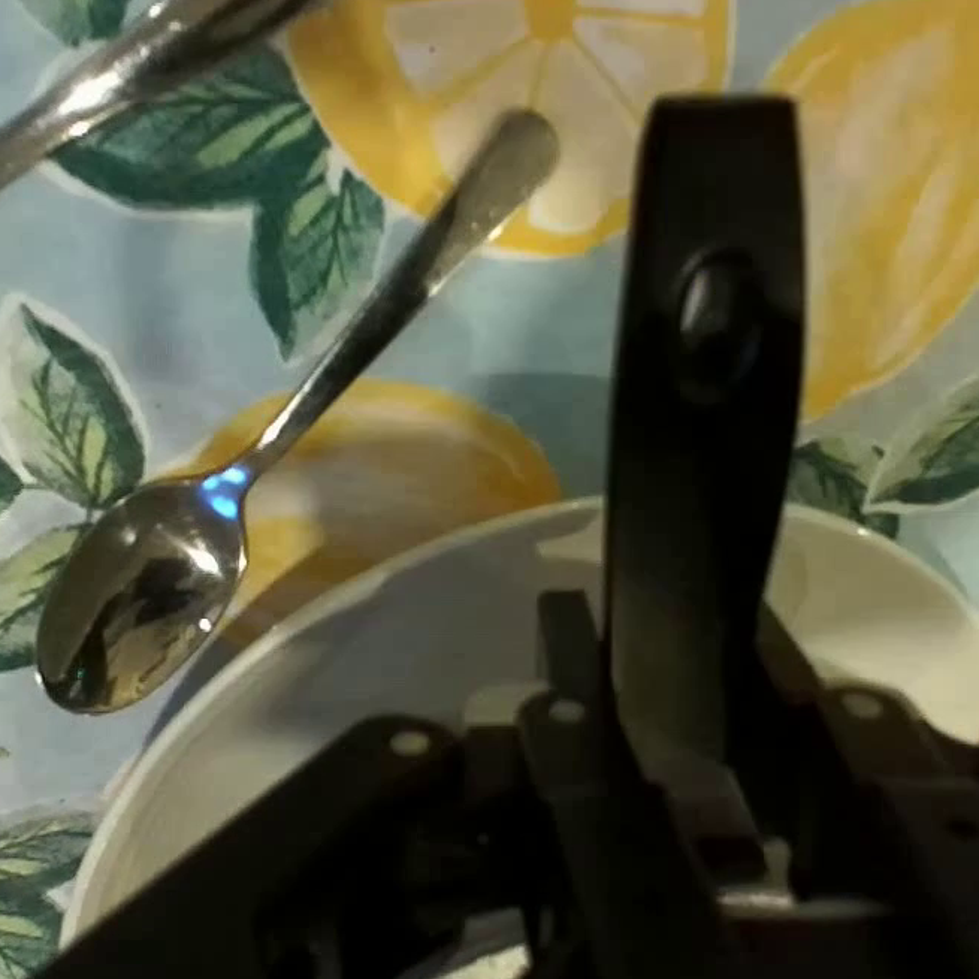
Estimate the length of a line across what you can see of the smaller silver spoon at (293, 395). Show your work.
Actual span ≈ 13.4 cm
Edges: (55, 702), (515, 111)
Span in pixels = √((515 − 55)² + (702 − 111)²) = 749 px
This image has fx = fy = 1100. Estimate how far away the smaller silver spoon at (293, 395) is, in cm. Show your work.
Distance from the camera = focal length × actual span ÷ span in pixels = 1100 × 13.4 ÷ 749 = 19.7 cm
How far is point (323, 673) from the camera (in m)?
0.206
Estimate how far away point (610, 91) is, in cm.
18.7
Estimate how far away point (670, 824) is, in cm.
9.9
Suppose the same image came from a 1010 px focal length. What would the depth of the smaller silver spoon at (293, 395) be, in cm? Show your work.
Distance from the camera = focal length × actual span ÷ span in pixels = 1010 × 13.4 ÷ 749 = 18.1 cm
